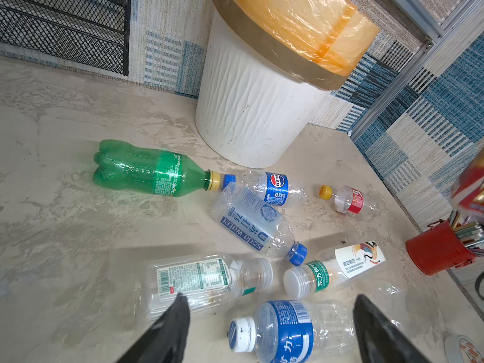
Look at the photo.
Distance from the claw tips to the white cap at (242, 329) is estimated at 16.8 centimetres.
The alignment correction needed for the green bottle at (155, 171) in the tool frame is 15.0 centimetres to the left and 2.6 centimetres down.
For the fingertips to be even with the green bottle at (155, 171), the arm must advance 20.0 centimetres.
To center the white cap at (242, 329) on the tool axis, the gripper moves 2.9 centimetres to the left and 14.6 centimetres down.
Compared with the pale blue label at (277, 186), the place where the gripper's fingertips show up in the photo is lower.
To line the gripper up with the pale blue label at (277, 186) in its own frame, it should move 1.6 centimetres to the right and 8.6 centimetres down.
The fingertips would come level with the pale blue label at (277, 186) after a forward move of 27.4 centimetres.
